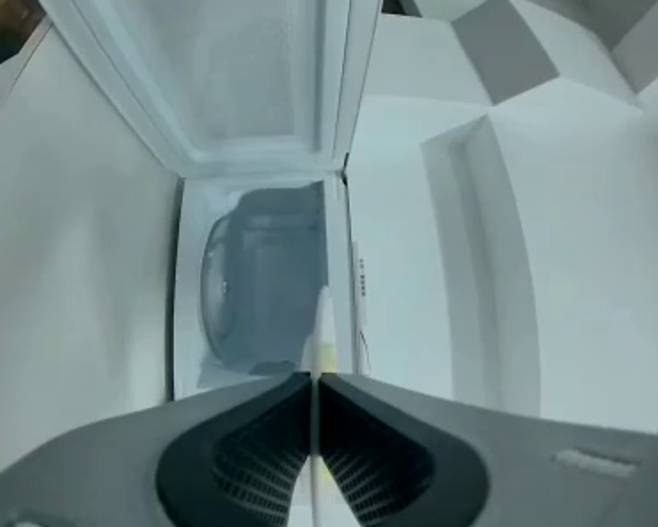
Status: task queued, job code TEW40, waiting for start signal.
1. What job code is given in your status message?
The job code is TEW40.
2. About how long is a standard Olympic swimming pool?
About 50 metres
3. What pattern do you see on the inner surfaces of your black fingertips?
They have a grid-like pattern of small ridges.
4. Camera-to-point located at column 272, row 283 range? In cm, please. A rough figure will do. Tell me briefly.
Estimated at 60 cm.
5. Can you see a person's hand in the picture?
No, there is no person's hand in view.
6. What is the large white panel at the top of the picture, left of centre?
It is the open door or lid of a white appliance.
